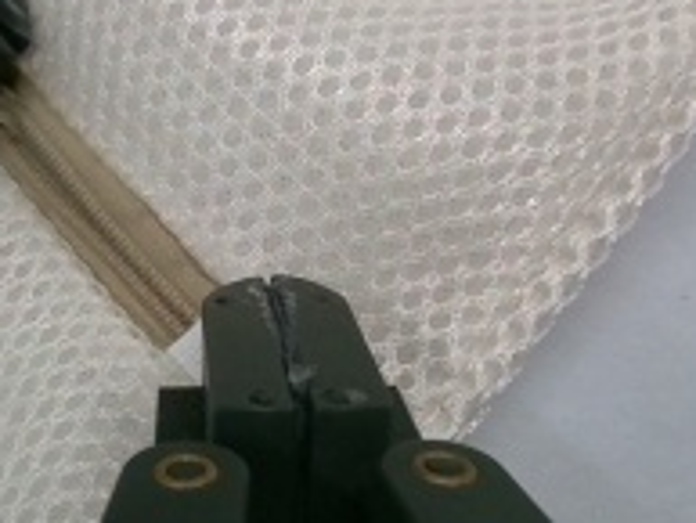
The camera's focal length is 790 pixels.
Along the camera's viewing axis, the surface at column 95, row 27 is 11.2 cm out.
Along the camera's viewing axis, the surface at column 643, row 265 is 12.6 cm out.
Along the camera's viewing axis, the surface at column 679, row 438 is 11.3 cm out.
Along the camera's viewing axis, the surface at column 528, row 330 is 9.7 cm out.
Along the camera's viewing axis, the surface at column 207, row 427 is 7.4 cm out.
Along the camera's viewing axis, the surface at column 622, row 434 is 11.3 cm out.
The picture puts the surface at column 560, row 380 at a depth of 11.2 cm.
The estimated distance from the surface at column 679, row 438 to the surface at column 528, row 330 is 3.2 cm.
